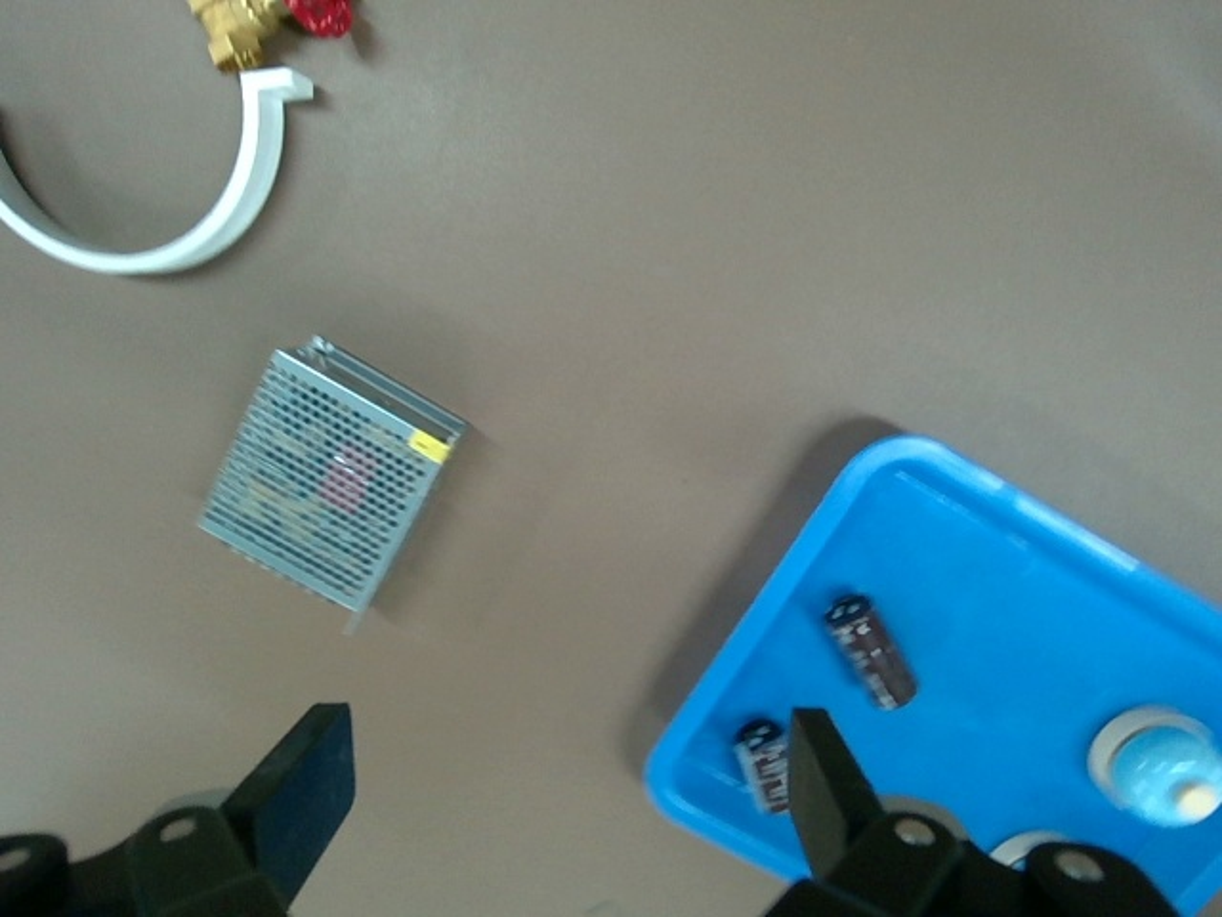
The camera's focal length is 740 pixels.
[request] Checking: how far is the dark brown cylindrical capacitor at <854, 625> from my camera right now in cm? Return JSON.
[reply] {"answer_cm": 39.9}
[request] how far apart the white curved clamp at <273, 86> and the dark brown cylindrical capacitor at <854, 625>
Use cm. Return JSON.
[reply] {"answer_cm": 40.1}
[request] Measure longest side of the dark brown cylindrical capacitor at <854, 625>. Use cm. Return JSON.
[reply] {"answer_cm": 6.6}
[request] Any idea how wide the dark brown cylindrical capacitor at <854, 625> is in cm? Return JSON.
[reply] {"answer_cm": 2.6}
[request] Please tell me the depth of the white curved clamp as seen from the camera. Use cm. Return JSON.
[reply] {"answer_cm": 35.4}
